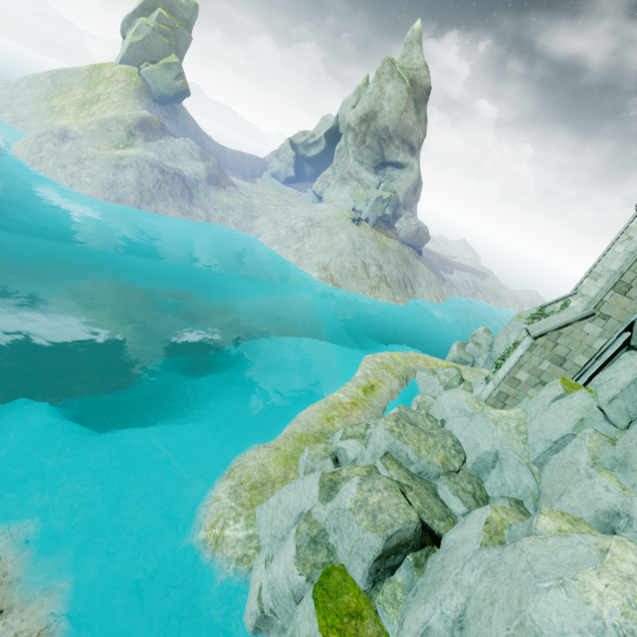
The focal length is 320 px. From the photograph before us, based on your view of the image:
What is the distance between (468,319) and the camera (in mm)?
51062

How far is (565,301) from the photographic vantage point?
57.9ft

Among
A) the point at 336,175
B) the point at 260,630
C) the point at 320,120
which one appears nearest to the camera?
the point at 260,630

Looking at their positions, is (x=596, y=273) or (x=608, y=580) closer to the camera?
(x=608, y=580)

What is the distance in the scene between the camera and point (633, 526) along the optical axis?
24.2 feet

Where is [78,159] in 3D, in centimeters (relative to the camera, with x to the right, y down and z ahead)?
(-2507, -1656, 3322)

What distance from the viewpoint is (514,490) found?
34.9 ft

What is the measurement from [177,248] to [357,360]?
22231 mm

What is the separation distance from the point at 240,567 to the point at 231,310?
78.3ft

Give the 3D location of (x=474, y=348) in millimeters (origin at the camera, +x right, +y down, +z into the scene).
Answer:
(14076, 2743, 28781)

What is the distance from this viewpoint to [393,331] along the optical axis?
38469 millimetres

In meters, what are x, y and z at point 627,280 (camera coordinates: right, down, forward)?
(10.72, -1.33, 11.05)

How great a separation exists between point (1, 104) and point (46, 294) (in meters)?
43.0

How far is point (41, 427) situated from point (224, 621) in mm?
9437

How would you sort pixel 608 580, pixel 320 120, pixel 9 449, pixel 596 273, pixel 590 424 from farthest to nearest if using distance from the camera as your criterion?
pixel 320 120 > pixel 596 273 > pixel 9 449 > pixel 590 424 > pixel 608 580

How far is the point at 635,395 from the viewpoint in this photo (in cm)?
923

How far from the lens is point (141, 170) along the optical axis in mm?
34938

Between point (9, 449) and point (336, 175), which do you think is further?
point (336, 175)

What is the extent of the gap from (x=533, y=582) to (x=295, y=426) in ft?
38.4

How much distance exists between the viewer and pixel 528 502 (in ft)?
33.5

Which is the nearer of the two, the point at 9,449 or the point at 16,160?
the point at 9,449

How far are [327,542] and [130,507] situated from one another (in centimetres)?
698

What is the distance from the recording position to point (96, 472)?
37.1 feet
